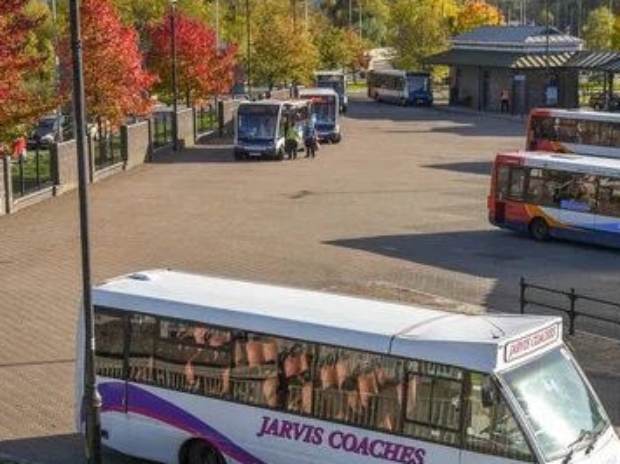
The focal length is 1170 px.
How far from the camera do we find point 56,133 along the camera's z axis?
4785 cm

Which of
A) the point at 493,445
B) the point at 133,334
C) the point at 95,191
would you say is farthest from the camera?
the point at 95,191

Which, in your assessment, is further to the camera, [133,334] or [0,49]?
[0,49]

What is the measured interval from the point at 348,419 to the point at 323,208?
23.2 metres

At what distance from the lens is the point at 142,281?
48.6 ft

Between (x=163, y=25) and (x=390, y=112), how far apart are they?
73.9ft

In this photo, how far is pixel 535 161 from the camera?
31.9 m

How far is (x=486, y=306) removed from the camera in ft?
76.5

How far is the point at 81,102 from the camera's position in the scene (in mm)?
13660

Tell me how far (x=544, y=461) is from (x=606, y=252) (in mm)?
19483

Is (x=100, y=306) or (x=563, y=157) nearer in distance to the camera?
(x=100, y=306)

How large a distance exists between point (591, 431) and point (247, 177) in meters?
32.2

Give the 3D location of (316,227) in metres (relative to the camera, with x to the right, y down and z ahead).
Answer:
(0.19, -0.12, 32.25)

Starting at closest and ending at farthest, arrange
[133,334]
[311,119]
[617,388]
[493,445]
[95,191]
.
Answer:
1. [493,445]
2. [133,334]
3. [617,388]
4. [95,191]
5. [311,119]

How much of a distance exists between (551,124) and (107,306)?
3285 cm

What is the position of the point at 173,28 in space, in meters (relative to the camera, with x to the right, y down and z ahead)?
(-6.08, -9.10, 52.87)

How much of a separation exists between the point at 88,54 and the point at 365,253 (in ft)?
68.2

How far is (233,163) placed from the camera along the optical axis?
4850cm

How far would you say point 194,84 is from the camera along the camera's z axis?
60397 millimetres

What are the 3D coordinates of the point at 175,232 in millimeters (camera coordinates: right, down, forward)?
(-3581, 26, 31370)

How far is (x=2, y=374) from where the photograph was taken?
60.5 ft

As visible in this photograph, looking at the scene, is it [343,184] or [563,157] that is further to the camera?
[343,184]

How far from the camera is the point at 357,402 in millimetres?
12621
